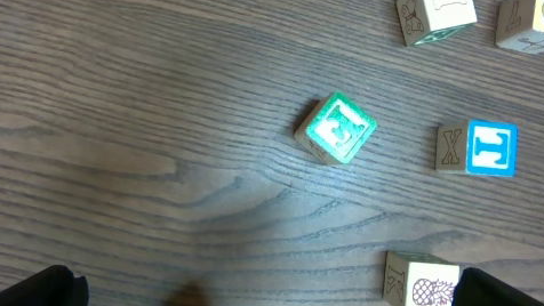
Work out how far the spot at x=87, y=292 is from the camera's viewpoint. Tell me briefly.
The camera is 9.7 centimetres from the spot at x=87, y=292.

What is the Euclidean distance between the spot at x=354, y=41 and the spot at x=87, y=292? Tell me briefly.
20.7 centimetres or so.

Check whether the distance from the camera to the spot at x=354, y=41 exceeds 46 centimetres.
Nope

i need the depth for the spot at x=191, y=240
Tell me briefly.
Maybe 21.9 centimetres.

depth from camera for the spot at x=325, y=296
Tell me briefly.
It's roughly 22.9 centimetres from the lens.

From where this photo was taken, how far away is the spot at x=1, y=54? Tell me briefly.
Depth: 21.0 centimetres.

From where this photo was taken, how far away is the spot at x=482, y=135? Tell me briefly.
Roughly 21.5 centimetres from the viewpoint.

